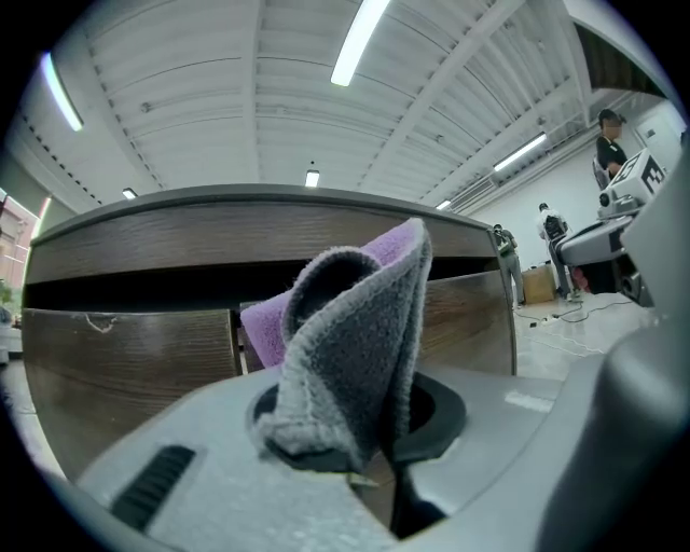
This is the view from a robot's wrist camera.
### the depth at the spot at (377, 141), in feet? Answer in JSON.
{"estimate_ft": 6.8}

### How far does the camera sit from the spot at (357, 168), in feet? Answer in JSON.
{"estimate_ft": 8.6}

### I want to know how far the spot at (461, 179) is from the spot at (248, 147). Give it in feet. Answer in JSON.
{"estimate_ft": 13.3}

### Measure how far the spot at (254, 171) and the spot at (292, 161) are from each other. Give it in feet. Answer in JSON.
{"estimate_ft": 2.0}

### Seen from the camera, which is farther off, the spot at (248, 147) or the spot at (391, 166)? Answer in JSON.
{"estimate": "spot at (391, 166)"}

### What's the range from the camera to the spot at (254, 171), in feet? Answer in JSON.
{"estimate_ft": 6.6}

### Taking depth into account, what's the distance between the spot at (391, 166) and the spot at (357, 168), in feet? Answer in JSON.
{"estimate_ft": 2.1}

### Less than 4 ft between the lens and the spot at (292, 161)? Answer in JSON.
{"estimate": false}

